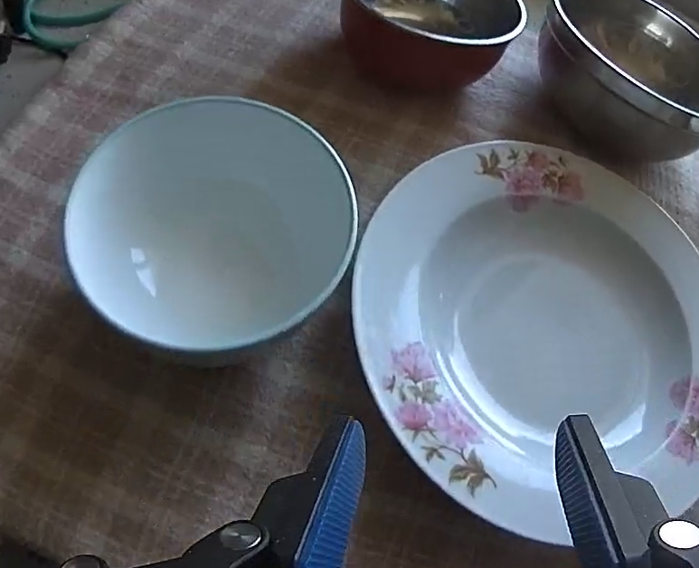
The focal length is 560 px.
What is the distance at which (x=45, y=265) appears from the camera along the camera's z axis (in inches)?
9.26

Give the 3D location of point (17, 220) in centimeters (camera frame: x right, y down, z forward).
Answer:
(-16.9, -3.1, 24.2)

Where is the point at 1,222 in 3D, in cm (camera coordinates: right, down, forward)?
(-17.8, -3.0, 24.0)

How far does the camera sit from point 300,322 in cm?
18.1

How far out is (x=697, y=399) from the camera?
22.7 centimetres

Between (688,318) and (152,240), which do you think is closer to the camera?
(152,240)

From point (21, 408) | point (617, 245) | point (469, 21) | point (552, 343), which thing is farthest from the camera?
point (469, 21)

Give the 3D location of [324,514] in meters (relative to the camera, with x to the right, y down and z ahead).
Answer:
(-0.005, 0.038, 0.087)

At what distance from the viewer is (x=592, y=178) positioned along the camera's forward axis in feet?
0.91

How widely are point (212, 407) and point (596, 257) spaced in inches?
7.92

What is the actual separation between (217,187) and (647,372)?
0.718 feet

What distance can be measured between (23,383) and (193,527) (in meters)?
0.10

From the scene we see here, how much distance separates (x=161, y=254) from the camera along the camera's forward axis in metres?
0.22

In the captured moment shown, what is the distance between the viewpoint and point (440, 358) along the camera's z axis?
0.23 metres

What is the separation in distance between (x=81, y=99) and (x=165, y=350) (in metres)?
0.19

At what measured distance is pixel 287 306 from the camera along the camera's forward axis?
0.21 meters

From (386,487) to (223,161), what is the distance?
0.15 meters

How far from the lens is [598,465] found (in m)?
0.09

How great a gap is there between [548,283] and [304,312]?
137 mm

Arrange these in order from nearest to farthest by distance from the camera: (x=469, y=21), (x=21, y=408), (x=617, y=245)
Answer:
(x=21, y=408), (x=617, y=245), (x=469, y=21)

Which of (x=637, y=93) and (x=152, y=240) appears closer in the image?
(x=152, y=240)

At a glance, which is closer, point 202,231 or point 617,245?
point 202,231

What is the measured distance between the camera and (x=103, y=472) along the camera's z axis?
200 mm
